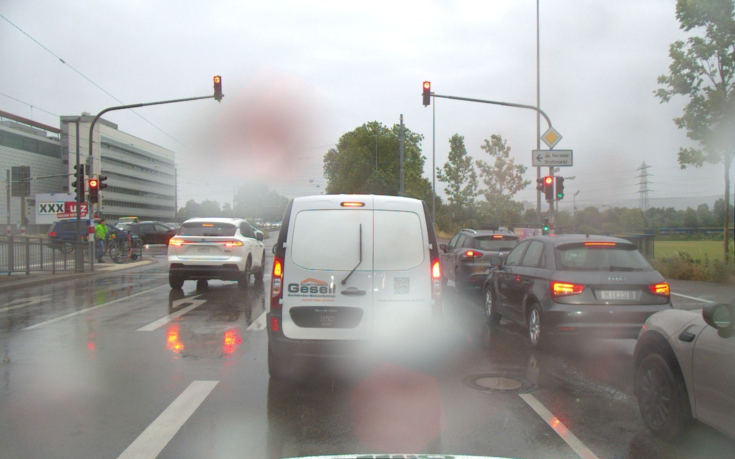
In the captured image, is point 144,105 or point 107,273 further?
point 144,105

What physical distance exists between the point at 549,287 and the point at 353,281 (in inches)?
117

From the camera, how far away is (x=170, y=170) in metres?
13.9

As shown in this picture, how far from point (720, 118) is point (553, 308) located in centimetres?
1212

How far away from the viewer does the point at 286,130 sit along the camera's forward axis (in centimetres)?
562

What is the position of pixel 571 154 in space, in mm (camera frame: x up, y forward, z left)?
(2542, 23182, -7426)

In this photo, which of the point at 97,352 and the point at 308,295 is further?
the point at 97,352

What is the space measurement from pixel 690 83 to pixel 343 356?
49.8ft

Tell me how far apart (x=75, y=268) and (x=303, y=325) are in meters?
15.4

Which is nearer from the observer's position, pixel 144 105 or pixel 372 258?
pixel 372 258

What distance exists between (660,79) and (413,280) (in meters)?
14.7

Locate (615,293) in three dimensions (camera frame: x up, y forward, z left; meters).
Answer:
(-0.77, 7.33, -2.87)

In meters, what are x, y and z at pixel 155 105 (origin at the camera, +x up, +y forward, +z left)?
(4.23, 22.84, 8.04)

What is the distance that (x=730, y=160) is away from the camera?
1675cm

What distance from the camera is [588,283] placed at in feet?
24.0

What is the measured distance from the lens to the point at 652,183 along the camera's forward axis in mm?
22219

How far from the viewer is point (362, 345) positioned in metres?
5.74

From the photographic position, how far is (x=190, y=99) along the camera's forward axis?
74.9ft

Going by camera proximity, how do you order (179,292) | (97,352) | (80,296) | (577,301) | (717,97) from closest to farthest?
1. (577,301)
2. (179,292)
3. (717,97)
4. (80,296)
5. (97,352)

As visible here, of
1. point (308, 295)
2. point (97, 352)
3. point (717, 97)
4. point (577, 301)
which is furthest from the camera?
point (97, 352)

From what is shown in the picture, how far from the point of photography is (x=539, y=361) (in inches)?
300

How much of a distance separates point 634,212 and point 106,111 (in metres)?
19.6

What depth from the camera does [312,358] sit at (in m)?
5.65
